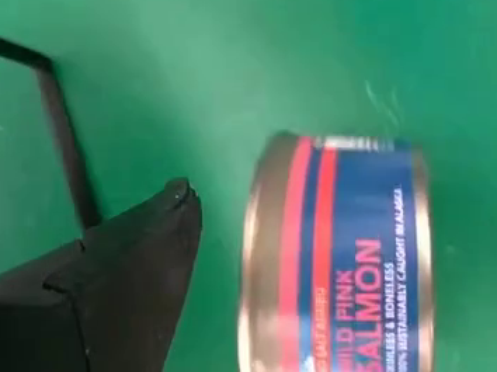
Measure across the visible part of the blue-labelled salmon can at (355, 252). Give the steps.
True size ~ 4.2 cm
Opposite edges: (243, 252), (430, 252)
Size in pixels = 430 - 243 = 187 px
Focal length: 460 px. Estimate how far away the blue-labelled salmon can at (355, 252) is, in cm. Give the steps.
Depth = focal length * true size / size in pixels = 460 * 4.2 / 187 = 10.3 cm
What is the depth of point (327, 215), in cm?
10.4
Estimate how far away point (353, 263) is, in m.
0.100
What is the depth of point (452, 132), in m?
0.181
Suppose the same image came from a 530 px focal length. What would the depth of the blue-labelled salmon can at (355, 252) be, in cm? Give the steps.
Depth = focal length * true size / size in pixels = 530 * 4.2 / 187 = 11.9 cm
